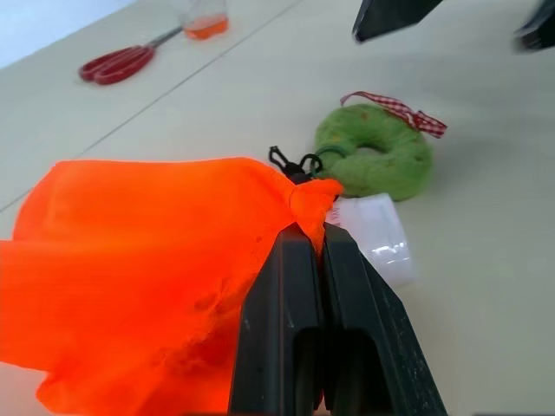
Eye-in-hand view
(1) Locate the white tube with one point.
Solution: 375,239
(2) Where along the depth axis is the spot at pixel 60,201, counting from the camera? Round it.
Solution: About 18 cm.
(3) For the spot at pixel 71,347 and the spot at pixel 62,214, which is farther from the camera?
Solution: The spot at pixel 62,214.
